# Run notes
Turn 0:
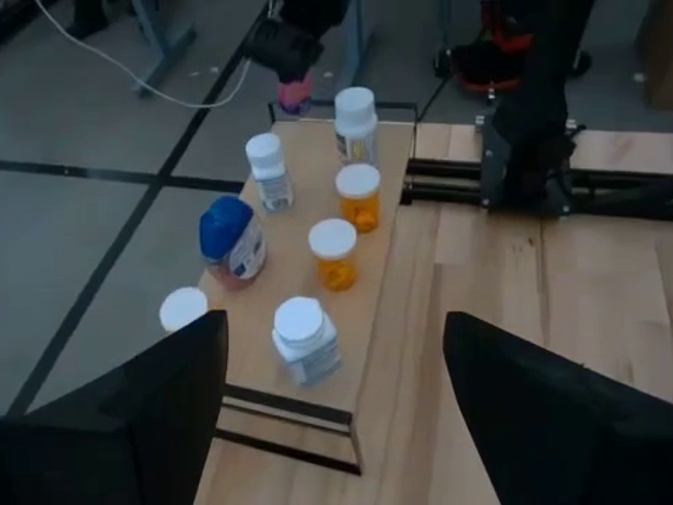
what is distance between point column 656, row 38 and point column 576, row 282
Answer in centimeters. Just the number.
205.5

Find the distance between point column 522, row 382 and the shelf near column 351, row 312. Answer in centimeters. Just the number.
37.2

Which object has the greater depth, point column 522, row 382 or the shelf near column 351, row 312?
shelf near column 351, row 312

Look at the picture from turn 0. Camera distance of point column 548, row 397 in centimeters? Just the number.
7.3

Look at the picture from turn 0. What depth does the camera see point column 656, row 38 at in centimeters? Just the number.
207.3

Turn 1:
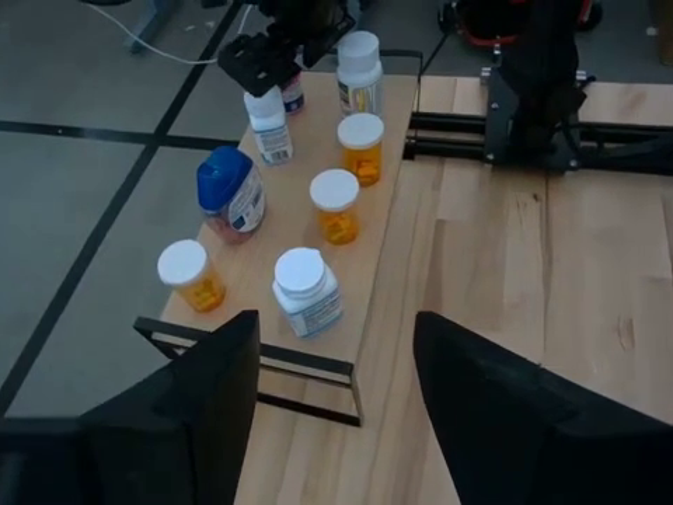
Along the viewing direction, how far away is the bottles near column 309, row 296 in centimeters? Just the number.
35.3

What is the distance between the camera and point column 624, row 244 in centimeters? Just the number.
59.6

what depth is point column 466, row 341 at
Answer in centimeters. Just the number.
8.9

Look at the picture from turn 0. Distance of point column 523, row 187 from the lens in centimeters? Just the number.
66.4

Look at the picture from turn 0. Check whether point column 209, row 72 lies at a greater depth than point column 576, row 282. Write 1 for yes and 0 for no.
1

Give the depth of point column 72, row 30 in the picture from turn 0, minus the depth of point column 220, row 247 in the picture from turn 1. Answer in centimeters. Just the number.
271.5

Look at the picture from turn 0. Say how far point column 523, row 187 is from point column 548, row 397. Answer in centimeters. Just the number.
64.5

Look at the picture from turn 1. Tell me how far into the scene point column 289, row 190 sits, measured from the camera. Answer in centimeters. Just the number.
50.0

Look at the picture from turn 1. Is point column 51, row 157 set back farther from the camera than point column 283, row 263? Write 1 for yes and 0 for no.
1

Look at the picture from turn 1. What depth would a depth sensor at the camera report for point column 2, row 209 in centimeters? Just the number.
192.7

